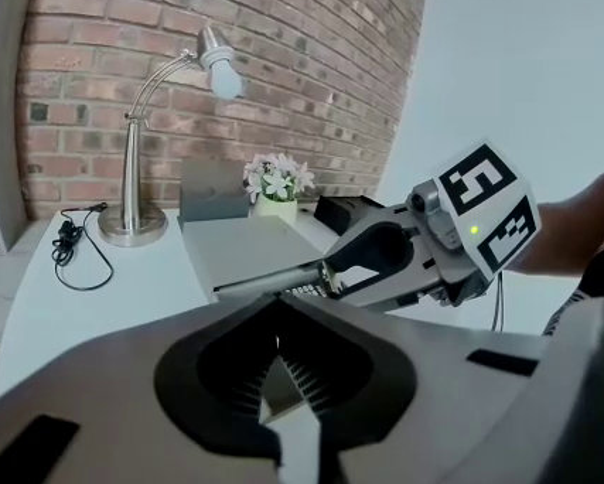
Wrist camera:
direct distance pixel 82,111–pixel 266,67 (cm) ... 46.7
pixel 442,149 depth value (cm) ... 85.4
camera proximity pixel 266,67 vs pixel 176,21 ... pixel 176,21
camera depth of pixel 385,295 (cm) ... 17.9
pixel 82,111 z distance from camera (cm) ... 24.8
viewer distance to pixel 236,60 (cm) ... 38.4
